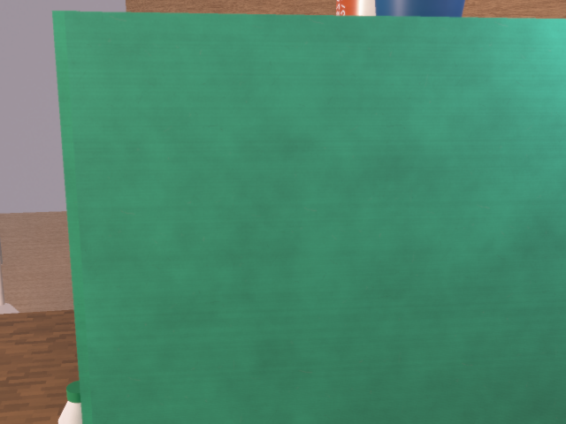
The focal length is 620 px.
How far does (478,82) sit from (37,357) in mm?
935

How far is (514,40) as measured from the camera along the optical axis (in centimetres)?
42.7

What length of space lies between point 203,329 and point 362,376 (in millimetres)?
129

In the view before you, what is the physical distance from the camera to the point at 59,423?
723 millimetres

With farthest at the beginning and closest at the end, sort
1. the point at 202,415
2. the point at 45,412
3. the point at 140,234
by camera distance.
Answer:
1. the point at 45,412
2. the point at 202,415
3. the point at 140,234

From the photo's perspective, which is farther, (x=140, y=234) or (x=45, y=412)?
(x=45, y=412)

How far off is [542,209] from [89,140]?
0.328 m

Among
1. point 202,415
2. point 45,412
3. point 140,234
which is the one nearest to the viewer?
point 140,234

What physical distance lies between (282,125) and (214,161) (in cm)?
5.2

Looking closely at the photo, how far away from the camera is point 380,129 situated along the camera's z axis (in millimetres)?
430

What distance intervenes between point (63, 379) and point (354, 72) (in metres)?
0.815

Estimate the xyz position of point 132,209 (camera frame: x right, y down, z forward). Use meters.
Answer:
(-0.104, -0.002, 0.420)

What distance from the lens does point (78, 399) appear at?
0.715 m

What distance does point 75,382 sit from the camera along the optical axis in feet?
2.410

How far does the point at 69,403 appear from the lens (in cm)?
72.2

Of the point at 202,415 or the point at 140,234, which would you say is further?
the point at 202,415

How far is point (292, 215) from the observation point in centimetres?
43.7

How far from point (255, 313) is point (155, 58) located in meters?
0.193

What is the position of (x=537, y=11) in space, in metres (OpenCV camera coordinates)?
(1.078, -0.854, 2.648)

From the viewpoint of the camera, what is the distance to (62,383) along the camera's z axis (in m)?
0.999

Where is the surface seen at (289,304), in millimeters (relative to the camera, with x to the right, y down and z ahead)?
(5, 68, 454)

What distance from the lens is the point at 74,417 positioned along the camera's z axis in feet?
2.345
